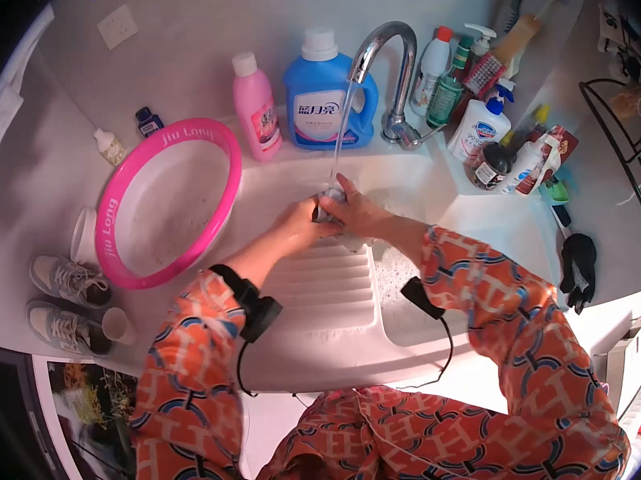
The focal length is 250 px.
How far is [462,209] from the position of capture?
19.18 inches

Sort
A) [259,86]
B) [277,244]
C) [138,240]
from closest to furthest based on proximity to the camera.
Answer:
[277,244] < [259,86] < [138,240]

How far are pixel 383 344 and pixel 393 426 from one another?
152mm

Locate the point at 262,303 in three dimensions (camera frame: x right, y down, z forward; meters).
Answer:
(-0.074, 0.081, 0.298)

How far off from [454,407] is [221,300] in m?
0.288

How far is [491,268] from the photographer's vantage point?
217 millimetres

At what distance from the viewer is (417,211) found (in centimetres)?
57.4

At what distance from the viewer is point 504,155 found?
1.112ft

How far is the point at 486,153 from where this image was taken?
346 millimetres

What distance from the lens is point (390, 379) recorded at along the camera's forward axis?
1.148 feet

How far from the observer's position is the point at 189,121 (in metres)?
0.437

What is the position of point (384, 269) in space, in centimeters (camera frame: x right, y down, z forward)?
(14.1, 6.5, 53.2)

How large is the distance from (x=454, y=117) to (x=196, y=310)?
1.946ft

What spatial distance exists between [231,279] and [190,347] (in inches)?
3.79

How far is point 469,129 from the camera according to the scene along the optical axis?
365 millimetres

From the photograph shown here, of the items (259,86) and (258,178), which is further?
(258,178)

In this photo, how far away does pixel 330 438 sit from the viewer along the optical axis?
212 millimetres

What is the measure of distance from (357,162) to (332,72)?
21.3 cm

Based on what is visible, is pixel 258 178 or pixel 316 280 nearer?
pixel 316 280

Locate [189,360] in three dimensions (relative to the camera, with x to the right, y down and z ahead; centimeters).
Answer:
(-12.8, 11.5, 19.2)

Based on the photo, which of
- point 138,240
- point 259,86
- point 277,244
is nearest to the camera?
point 277,244

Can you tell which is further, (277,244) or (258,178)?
(258,178)

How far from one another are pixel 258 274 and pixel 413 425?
27.3cm
